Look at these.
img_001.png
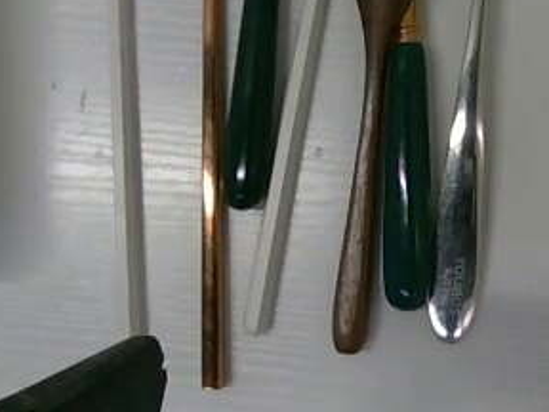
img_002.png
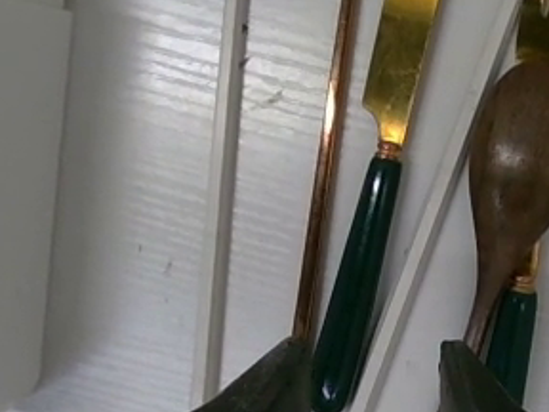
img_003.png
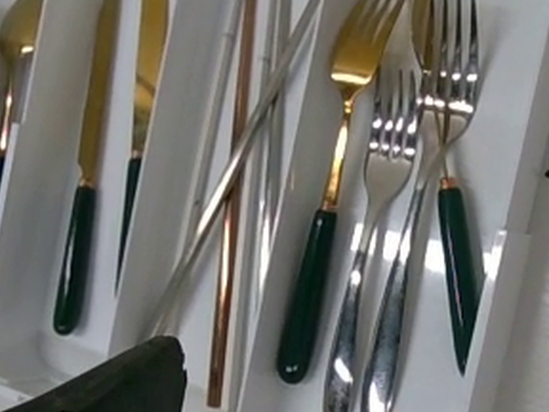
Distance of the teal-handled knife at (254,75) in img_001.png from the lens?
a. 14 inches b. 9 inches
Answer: b
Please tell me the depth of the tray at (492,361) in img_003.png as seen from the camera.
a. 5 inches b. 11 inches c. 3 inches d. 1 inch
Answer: b
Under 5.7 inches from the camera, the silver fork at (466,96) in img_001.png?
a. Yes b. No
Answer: b
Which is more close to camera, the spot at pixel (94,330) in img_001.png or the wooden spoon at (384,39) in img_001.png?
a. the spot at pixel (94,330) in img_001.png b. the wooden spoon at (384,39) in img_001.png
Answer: b
